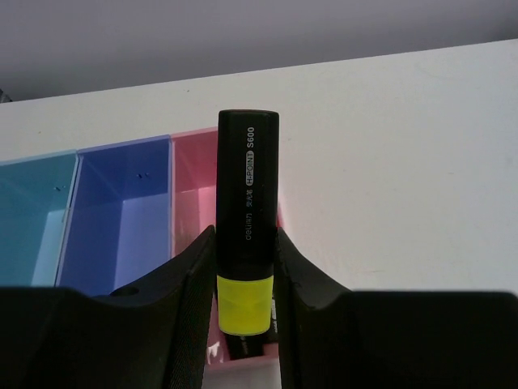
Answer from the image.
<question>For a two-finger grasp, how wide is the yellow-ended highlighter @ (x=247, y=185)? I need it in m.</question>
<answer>My estimate is 0.025 m.</answer>
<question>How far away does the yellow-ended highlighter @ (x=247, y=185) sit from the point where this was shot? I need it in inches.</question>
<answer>The camera is 5.0 in from the yellow-ended highlighter @ (x=247, y=185).</answer>
